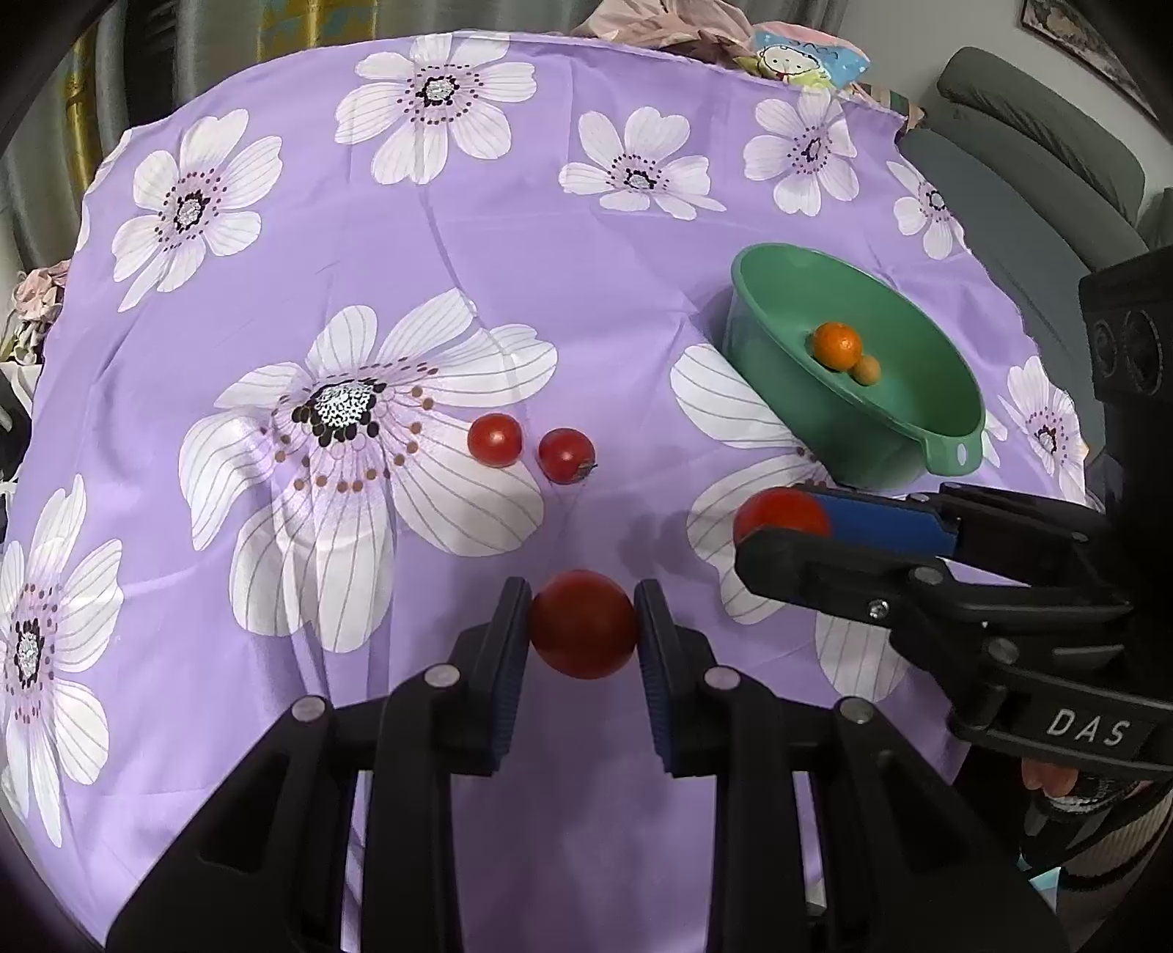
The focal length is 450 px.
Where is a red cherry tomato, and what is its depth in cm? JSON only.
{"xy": [584, 630], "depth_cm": 10.5}
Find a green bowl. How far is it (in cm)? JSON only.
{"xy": [898, 428], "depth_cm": 18.6}
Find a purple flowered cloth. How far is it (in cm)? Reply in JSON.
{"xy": [360, 249], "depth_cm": 33.7}
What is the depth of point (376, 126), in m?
0.356
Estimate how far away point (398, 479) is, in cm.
21.8
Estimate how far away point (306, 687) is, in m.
0.142
